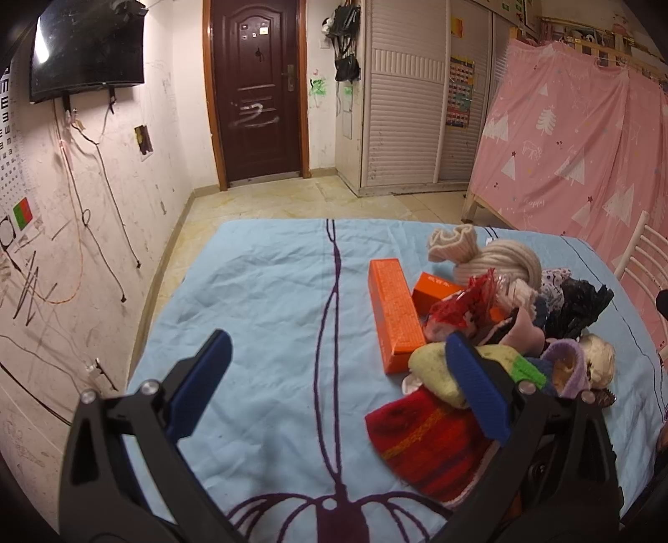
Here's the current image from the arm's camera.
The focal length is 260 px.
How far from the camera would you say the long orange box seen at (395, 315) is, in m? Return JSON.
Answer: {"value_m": 0.161}
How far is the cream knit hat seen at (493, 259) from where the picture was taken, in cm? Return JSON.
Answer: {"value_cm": 16.4}
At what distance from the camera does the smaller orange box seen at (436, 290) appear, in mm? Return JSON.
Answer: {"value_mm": 181}
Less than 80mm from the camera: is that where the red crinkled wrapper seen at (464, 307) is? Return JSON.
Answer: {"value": false}
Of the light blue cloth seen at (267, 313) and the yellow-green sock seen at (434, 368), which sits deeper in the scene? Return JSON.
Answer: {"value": "light blue cloth"}
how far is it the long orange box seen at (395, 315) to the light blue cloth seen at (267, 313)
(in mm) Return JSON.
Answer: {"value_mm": 94}
